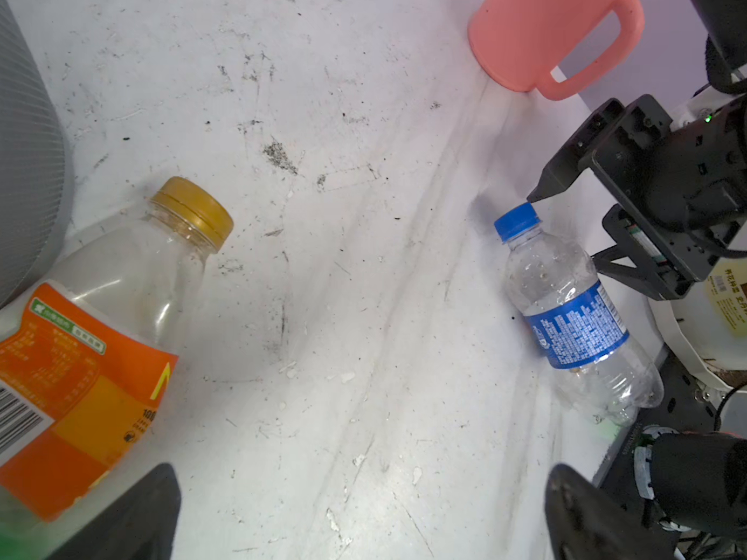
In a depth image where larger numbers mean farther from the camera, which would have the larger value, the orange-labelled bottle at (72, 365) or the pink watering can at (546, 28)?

The pink watering can

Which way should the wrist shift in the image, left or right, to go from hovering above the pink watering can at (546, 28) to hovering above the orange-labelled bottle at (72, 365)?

Left

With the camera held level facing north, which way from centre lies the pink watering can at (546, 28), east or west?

East

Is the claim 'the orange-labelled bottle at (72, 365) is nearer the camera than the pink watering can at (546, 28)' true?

Yes

